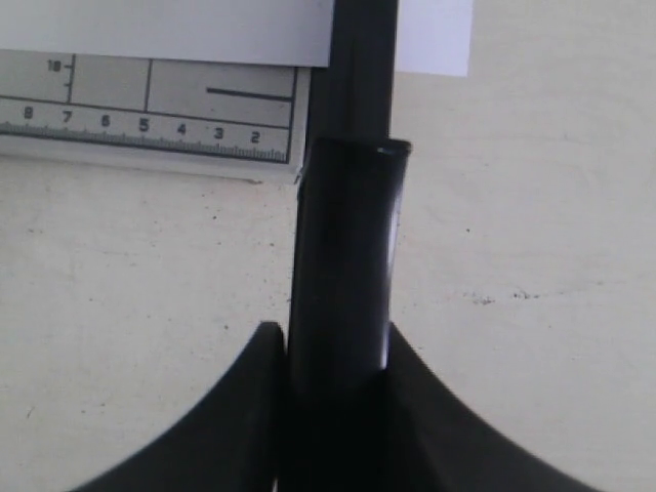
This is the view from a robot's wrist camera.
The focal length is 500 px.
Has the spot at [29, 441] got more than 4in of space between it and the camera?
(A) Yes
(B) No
(A)
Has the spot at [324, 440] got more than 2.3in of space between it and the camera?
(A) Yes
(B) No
(A)
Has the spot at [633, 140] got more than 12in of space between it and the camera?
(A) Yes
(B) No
(B)
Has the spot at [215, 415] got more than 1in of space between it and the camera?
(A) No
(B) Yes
(B)
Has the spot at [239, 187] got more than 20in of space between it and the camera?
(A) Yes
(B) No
(B)
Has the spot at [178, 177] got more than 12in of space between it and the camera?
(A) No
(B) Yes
(A)
